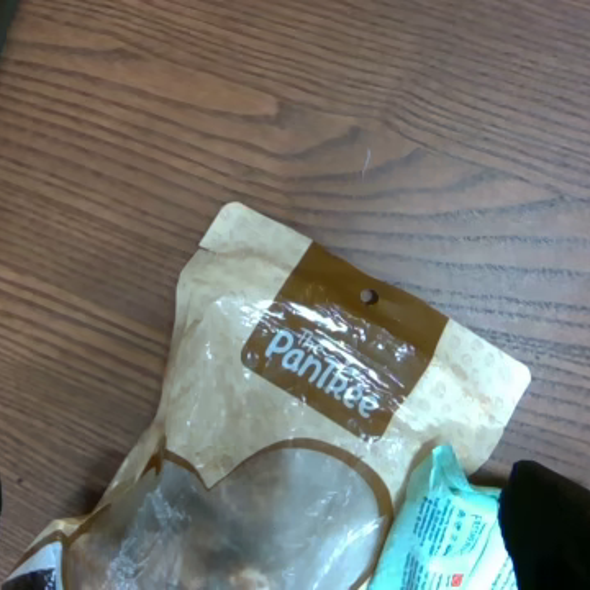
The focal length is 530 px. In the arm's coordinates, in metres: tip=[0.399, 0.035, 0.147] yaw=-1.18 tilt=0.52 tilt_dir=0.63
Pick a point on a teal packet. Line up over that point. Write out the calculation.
Teal packet: pixel (444, 551)
Going straight down, the gripper lands at: (282, 390)
Error right in the picture ~ 0.064 m
Error up in the picture ~ -0.060 m
Picture right, in the arm's axes = (cos(yaw), sin(yaw)) = (cos(-1.18), sin(-1.18)) = (0.381, -0.925)
Picture up, in the arm's axes = (-sin(yaw), cos(yaw)) = (0.925, 0.381)
Move = error right * picture right + error up * picture up = 0.064 * (0.381, -0.925) + (-0.060) * (0.925, 0.381) = (-0.031, -0.082) m
Goal = tip + move = (0.399, 0.035) + (-0.031, -0.082) = (0.368, -0.047) m
Length of the move = sqrt((-0.031)**2 + (-0.082)**2) = 0.088 m
Lined up to begin with (within 0.02 m)? 0.088 >= 0.02, so no
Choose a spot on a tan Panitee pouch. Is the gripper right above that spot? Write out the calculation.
Tan Panitee pouch: pixel (328, 377)
Going straight down, the gripper lands at: (282, 390)
Error right in the picture ~ 0.019 m
Error up in the picture ~ 0.005 m
Picture right, in the arm's axes = (cos(yaw), sin(yaw)) = (cos(-1.18), sin(-1.18)) = (0.381, -0.925)
Picture up, in the arm's axes = (-sin(yaw), cos(yaw)) = (0.925, 0.381)
Move = error right * picture right + error up * picture up = 0.019 * (0.381, -0.925) + 0.005 * (0.925, 0.381) = (0.012, -0.016) m
Goal = tip + move = (0.399, 0.035) + (0.012, -0.016) = (0.411, 0.019) m
Length of the move = sqrt(0.012**2 + (-0.016)**2) = 0.02000 m
Lined up (within 0.02 m)? 0.02000 >= 0.02, so no
